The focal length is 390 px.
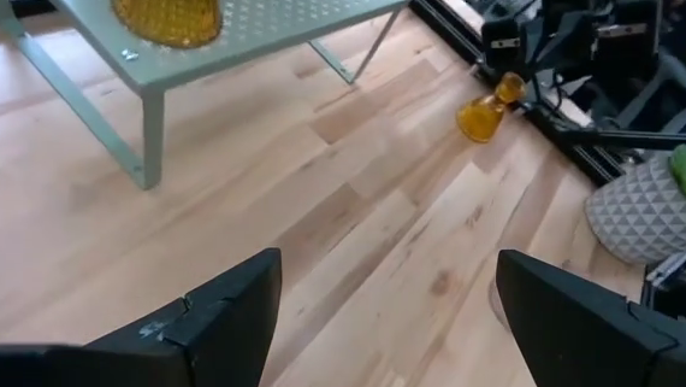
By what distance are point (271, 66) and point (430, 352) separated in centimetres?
38.8

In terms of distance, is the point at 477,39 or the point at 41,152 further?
the point at 477,39

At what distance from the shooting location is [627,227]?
0.584 metres

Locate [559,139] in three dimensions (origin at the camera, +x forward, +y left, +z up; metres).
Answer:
(0.706, -0.398, 0.100)

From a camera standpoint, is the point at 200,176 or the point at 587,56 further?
the point at 587,56

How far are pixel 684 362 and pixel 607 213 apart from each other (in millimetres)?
675

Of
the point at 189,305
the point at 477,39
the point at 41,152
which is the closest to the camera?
the point at 189,305

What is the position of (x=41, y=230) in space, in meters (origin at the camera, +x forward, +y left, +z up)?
(0.311, 0.238, -0.030)

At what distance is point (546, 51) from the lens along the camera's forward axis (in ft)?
1.452

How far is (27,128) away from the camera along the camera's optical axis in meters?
0.346

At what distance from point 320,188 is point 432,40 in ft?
1.395

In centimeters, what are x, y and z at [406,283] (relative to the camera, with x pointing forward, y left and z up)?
(42.4, -7.0, -9.9)

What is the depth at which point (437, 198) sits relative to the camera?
510 millimetres

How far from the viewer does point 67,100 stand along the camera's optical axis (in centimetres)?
37.3

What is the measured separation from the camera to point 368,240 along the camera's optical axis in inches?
17.02

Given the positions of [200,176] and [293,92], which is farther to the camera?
[293,92]

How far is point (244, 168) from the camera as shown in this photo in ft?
1.358

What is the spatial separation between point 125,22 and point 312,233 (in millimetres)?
240

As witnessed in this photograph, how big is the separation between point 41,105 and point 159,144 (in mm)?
141

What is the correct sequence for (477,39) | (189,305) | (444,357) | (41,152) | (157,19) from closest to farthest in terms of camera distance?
(189,305) → (157,19) → (41,152) → (444,357) → (477,39)

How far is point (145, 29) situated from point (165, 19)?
0.015m

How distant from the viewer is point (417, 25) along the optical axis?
27.85 inches

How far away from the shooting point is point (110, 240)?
327mm
